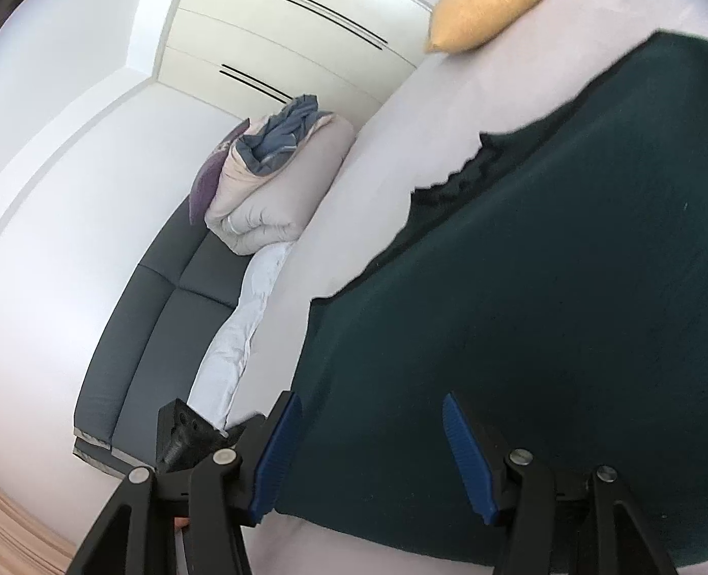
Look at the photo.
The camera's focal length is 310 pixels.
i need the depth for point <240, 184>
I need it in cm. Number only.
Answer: 112.5
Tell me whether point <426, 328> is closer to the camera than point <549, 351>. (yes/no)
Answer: No
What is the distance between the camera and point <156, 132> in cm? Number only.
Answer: 193.8
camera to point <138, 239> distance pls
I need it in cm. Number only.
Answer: 173.0
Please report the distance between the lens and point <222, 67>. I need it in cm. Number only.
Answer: 187.6
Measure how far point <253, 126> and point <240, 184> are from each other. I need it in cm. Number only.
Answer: 29.3
